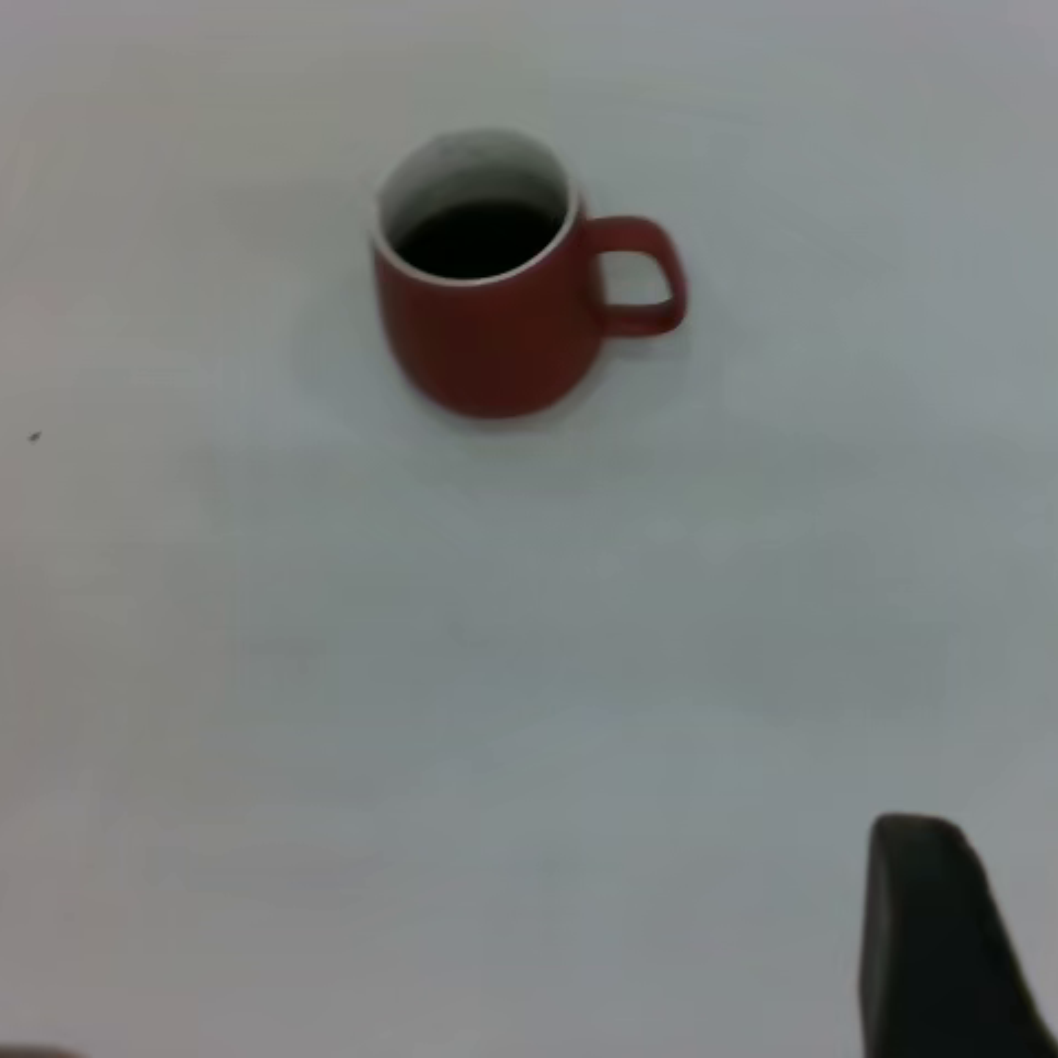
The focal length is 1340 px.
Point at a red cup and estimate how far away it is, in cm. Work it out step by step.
Position in the image: (492, 347)
Edges: (437, 140), (581, 377)
Span in pixels = √((581 − 437)² + (377 − 140)²) = 277 px
Actual span ≈ 11.0 cm
Depth = focal length × actual span / span in pixels = 1340 × 11.0 / 277 = 53.2 cm
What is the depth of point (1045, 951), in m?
0.459
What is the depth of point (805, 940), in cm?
46.1
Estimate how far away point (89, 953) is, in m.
0.462
